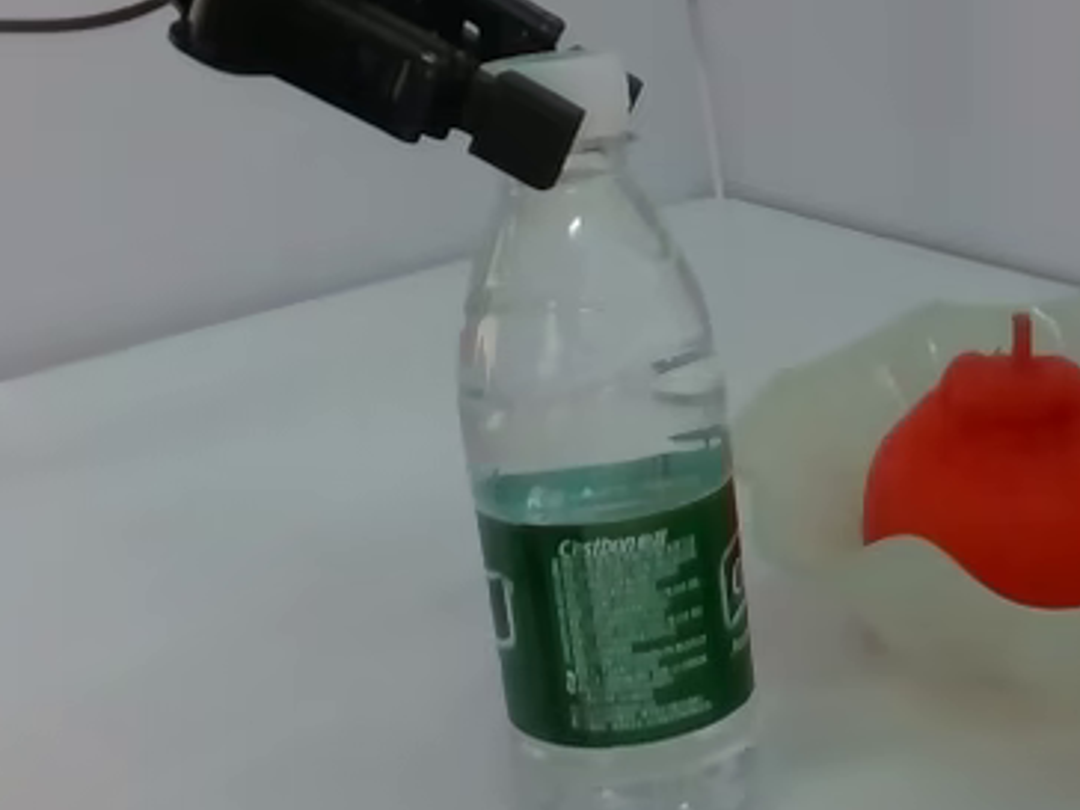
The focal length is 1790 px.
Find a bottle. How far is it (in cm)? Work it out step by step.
Location: (594, 419)
Endpoints: (472, 468), (725, 432)
Apparent size = √((725 - 472)² + (468 - 432)²) = 256 px
Actual size ≈ 5.7 cm
Distance from the camera = focal length × actual size / apparent size = 1790 × 5.7 / 256 = 39.9 cm
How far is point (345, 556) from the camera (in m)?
0.61
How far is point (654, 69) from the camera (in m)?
1.00
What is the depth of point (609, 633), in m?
0.40
